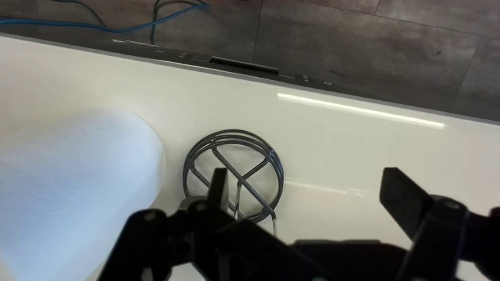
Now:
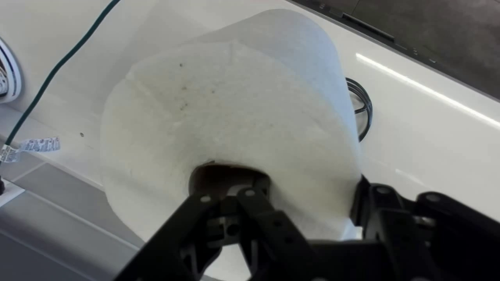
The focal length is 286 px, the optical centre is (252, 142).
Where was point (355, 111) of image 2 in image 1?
[258, 167]
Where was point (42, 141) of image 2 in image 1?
out of view
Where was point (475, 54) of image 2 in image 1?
[379, 66]
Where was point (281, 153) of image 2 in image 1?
out of view
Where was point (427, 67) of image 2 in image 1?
[320, 92]
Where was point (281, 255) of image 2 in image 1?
on the gripper
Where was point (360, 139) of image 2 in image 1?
[278, 199]
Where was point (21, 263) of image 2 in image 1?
out of view
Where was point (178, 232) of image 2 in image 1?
on the gripper
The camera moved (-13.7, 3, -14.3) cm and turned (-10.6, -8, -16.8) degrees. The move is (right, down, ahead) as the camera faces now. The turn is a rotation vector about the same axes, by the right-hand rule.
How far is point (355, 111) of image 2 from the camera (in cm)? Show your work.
Match in image 1: (258, 167)
Lens distortion: small
Without the rotation = (258, 167) rotated by (10.6, 8, 16.8) degrees = (298, 121)
Shift in x = 298 − 355 = -57 px
Pixels from centre = 298 − 252 = 46 px
Depth = (focal length × move right − pixels from centre × move ahead) ÷ shift = (286 × (-13.7) − 46 × (-14.3)) ÷ (-57) = (-3918.2 − (-657.8)) ÷ (-57) = -3260.4 ÷ (-57) = 57.2 cm
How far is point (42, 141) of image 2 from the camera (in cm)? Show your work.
Match in image 1: out of view, so can't triangulate
Depth by eye ≈ 68.9 cm
